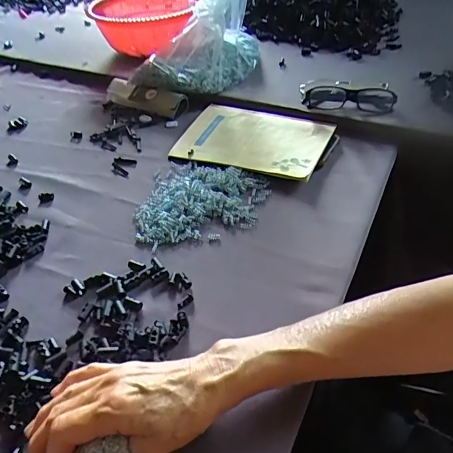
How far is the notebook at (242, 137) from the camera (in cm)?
59.3
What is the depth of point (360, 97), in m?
0.59
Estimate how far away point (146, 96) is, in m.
0.69
